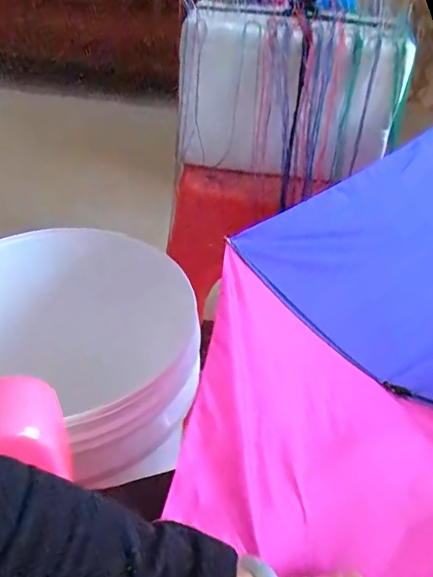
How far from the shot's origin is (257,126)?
0.61 metres

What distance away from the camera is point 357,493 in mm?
393

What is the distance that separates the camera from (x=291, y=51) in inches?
22.00

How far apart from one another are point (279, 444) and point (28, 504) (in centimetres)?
18.7

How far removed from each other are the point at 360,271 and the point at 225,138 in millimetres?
264

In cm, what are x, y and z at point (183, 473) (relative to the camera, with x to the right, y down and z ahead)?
(-2.4, 13.0, 35.4)

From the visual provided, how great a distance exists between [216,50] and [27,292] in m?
0.39

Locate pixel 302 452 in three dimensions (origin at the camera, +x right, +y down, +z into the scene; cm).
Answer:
(6.8, 12.9, 39.7)

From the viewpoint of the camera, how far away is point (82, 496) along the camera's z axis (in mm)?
300

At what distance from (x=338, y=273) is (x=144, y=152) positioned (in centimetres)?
102.4

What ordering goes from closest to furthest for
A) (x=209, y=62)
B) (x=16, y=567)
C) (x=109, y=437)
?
1. (x=16, y=567)
2. (x=109, y=437)
3. (x=209, y=62)

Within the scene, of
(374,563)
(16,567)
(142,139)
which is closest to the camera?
(16,567)

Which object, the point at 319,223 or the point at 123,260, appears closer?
the point at 319,223

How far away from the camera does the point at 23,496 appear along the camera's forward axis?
11.37 inches

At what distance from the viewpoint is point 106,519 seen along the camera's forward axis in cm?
30.1

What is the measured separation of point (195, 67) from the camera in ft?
1.84

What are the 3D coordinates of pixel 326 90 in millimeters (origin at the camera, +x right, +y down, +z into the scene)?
(125, -226, 567)

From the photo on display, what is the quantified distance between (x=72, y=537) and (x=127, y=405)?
0.570ft

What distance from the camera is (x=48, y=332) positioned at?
0.72 m

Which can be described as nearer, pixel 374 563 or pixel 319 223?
pixel 374 563

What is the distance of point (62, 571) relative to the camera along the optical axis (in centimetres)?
28.7

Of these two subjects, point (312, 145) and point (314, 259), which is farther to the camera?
point (312, 145)

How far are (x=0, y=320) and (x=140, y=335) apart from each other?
0.684 feet
